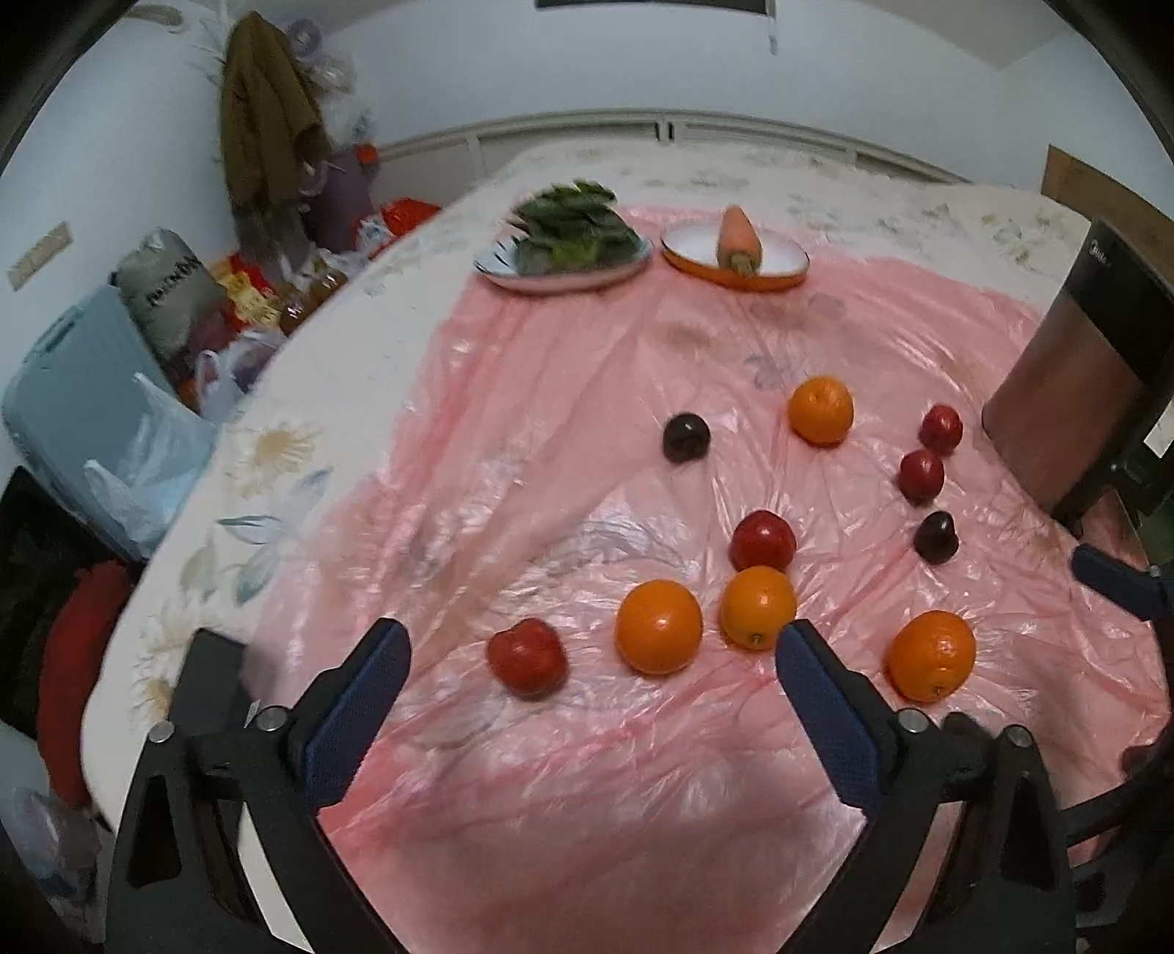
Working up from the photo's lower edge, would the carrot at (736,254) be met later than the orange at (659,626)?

yes

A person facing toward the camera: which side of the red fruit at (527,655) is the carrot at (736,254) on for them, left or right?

left

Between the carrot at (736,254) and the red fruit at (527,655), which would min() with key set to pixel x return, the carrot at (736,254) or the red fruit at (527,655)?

the red fruit

